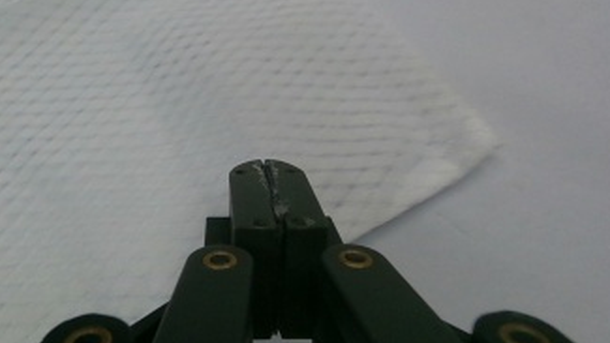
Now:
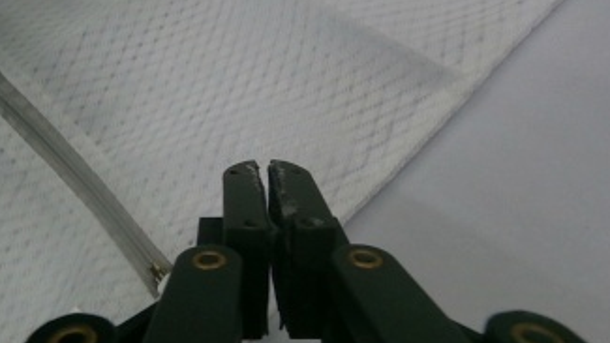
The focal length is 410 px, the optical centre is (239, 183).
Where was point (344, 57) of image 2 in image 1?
[57, 248]
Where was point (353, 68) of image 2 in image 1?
[65, 267]
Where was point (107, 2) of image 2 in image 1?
out of view
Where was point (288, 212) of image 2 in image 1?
on the gripper
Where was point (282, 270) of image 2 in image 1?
on the gripper
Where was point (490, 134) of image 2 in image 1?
out of view
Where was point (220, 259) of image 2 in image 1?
on the gripper
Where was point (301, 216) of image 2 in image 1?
on the gripper
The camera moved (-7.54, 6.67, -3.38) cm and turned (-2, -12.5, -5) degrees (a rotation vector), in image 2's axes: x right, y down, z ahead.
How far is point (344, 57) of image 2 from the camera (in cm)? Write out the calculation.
Same point in image 1: (57, 248)
Lens distortion: small
With the camera's turn undone = (57, 248) rotated by (2, 12.5, 5) degrees = (153, 218)
Shift in x = 153 - 344 = -191 px
Pixels from centre = 153 - 239 = -86 px
Depth = (focal length * move right - pixels from centre * move ahead) / shift = (410 * (-7.54) - (-86) * (-3.38)) / (-191) = (-3091.4 - 290.68) / (-191) = -3382.08 / (-191) = 17.7 cm
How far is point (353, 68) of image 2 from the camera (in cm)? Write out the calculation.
Same point in image 1: (65, 267)
Lens distortion: small
With the camera's turn undone = (65, 267) rotated by (2, 12.5, 5) degrees = (158, 237)
Shift in x = 158 - 353 = -195 px
Pixels from centre = 158 - 239 = -81 px
Depth = (focal length * move right - pixels from centre * move ahead) / shift = (410 * (-7.54) - (-81) * (-3.38)) / (-195) = (-3091.4 - 273.78) / (-195) = -3365.18 / (-195) = 17.3 cm
